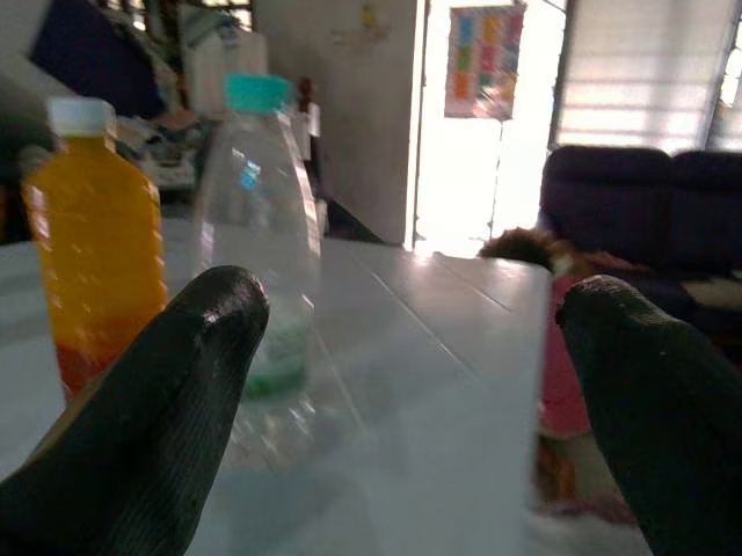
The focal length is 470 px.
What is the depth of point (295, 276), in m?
0.244
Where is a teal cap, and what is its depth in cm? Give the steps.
Pixel: (251, 93)
Edges: (224, 92), (289, 95)
Apparent span = sqrt((289 - 224)^2 + (95 - 92)^2) = 65 px
True span: about 3.2 cm
Depth = focal length * true span / apparent span = 470 * 3.2 / 65 = 23.1 cm
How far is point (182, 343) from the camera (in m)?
0.067
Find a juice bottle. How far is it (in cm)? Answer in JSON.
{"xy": [94, 207], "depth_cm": 24.4}
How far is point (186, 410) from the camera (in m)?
0.064
